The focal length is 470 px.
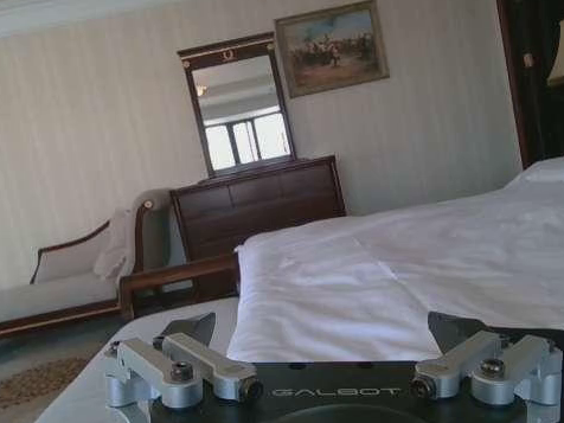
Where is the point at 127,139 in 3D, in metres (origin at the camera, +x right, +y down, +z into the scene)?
(-1.189, -0.557, 3.644)

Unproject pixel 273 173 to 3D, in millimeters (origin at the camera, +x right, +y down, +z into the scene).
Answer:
(-57, -259, 3212)

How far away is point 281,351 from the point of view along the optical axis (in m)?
0.633

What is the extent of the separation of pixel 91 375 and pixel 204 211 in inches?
80.52

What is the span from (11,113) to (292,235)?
302.1 centimetres

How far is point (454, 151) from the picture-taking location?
12.235ft

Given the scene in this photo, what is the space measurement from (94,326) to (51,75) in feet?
6.290

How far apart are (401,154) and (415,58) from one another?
2.508 feet

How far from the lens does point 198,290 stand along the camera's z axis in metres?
3.112

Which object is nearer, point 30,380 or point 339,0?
point 30,380

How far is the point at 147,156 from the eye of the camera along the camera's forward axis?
365.8 cm

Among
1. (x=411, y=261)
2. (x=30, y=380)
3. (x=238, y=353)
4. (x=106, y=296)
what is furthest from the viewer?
(x=106, y=296)

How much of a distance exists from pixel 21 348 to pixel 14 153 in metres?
1.462

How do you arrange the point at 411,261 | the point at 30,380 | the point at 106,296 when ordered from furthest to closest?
the point at 106,296, the point at 30,380, the point at 411,261

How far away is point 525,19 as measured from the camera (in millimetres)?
3481

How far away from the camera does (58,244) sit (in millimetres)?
3678

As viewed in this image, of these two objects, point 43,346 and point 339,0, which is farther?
point 339,0

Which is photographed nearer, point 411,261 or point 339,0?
point 411,261

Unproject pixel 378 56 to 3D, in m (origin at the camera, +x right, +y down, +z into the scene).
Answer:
(0.760, -1.219, 3.647)

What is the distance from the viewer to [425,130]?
3711 mm

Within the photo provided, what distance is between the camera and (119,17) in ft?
11.739

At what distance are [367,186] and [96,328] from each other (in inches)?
89.90

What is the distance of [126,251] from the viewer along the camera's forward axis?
303.0 cm
